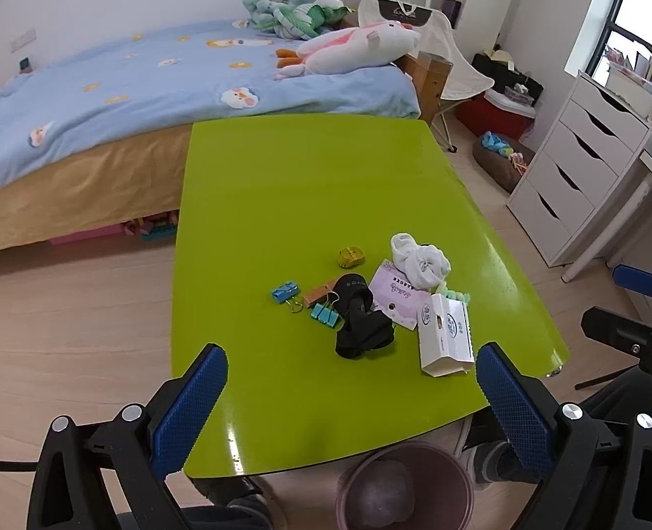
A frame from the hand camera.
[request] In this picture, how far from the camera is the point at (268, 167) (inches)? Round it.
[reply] 17
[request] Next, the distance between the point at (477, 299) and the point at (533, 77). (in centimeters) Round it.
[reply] 182
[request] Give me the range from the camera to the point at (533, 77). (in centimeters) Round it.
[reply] 124
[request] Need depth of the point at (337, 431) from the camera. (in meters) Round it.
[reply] 0.23
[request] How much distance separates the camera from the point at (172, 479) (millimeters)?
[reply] 455
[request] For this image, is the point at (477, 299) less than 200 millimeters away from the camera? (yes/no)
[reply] no
